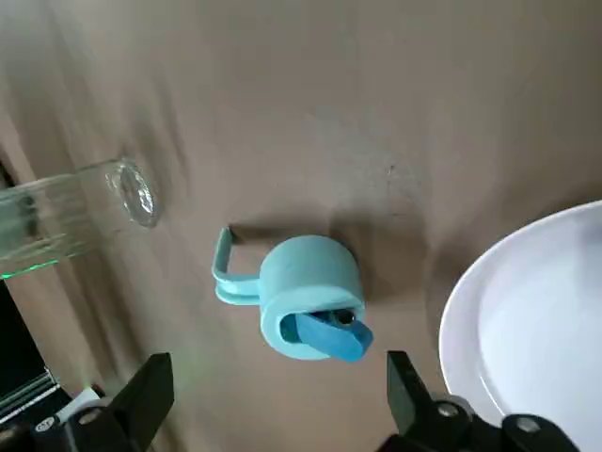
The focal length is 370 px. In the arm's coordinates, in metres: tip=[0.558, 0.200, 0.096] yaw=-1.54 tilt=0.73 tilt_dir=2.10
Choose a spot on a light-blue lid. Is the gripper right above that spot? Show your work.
Light-blue lid: at (307, 298)
Spot straight below the gripper: (348, 295)
Gap right in the image: about -0.017 m
Gap up in the image: about 0.000 m
Image right, in the arm's axes = (cos(yaw), sin(yaw)) = (cos(-1.54), sin(-1.54)) = (0.031, -1.000)
Image up, in the arm's axes = (-sin(yaw), cos(yaw)) = (1.000, 0.031)
Move = gap right * image right + gap up * image up = -0.017 * (0.031, -1.000) + 0.000 * (1.000, 0.031) = (-0.001, 0.017) m
New position = tip + move = (0.558, 0.200) + (-0.001, 0.017) = (0.557, 0.217) m
Length of the move = sqrt((-0.001)^2 + 0.017^2) = 0.017 m
Lined up (within 0.02 m)? 0.017 < 0.02, so yes
